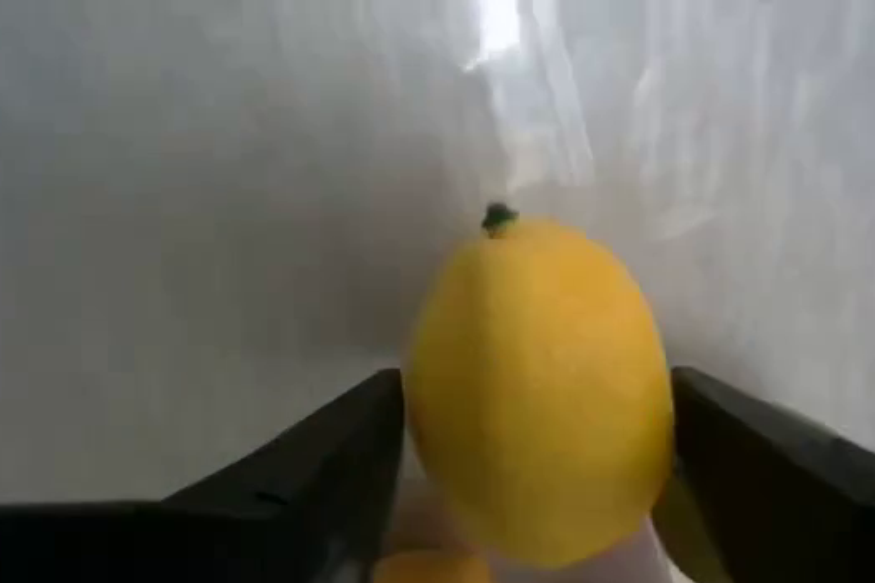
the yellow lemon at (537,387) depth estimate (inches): 3.4
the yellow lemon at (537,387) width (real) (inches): 2.0
